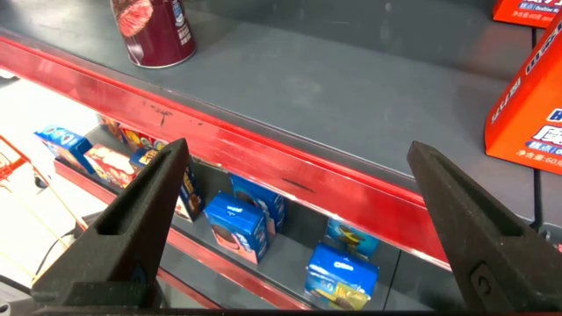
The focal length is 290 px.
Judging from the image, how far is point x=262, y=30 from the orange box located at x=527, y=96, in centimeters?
About 24.4 cm
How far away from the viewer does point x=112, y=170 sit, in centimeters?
About 63.5 cm
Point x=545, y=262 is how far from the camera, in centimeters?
About 6.9 cm
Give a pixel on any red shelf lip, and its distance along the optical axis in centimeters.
x=290, y=167, 20.9 cm
